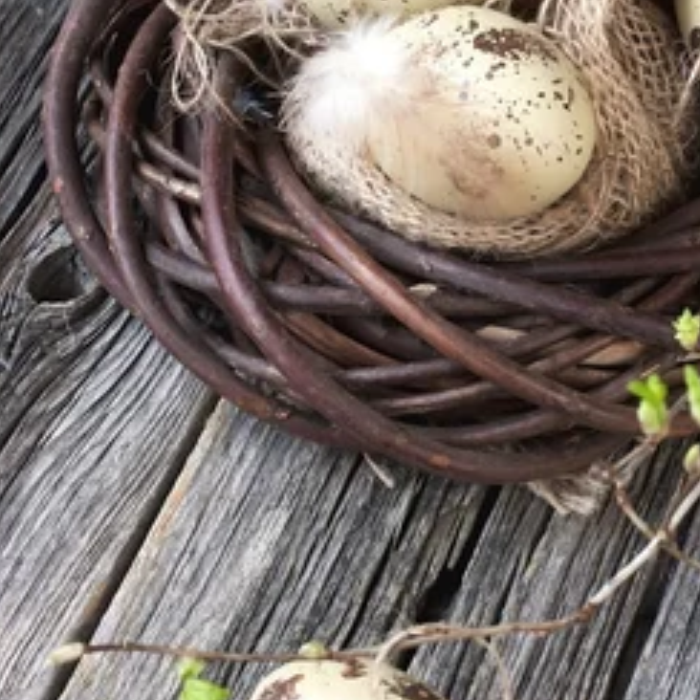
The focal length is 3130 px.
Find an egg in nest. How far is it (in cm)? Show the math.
Position in the image: (446, 113)
Opposite edges: (288, 98), (595, 127)
Apparent size = √((595 - 288)² + (127 - 98)²) = 308 px
Real size ≈ 4.1 cm
Distance from the camera = focal length × real size / apparent size = 3130 × 4.1 / 308 = 41.7 cm
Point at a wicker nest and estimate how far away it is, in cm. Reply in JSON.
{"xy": [426, 305], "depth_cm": 41.9}
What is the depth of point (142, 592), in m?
0.45
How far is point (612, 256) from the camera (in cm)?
42.6
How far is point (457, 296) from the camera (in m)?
0.42
